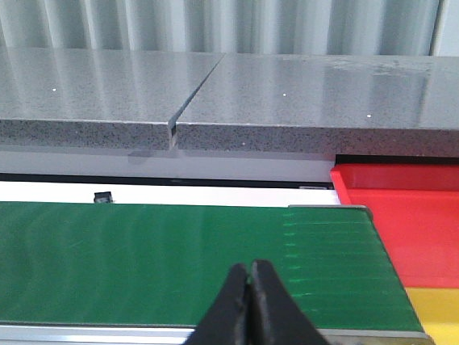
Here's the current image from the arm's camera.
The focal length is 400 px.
Prompt: Which lateral direction increases the gripper's distance from the red tray at [441, 216]? Format: JSON
Response: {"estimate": "left"}

Prompt: Would advancing the gripper 49cm along its pointing direction carry the fingertips beyond the point level with the red tray at [441, 216]? Format: JSON
Response: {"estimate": true}

